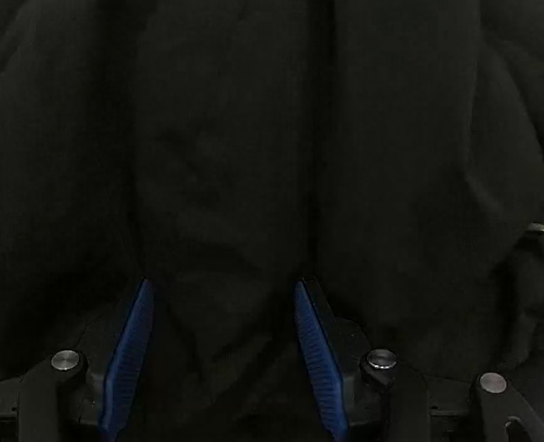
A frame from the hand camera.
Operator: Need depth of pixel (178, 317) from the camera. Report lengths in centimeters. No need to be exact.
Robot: Around 11 cm.
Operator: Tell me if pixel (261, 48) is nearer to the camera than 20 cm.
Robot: yes
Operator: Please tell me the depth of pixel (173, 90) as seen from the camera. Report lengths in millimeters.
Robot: It's roughly 102 mm from the lens.
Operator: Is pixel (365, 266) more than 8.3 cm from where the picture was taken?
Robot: yes
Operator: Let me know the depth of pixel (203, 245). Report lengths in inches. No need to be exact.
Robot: About 4 in.
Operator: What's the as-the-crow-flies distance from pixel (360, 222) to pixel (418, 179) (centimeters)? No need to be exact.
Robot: Looks like 2 cm.
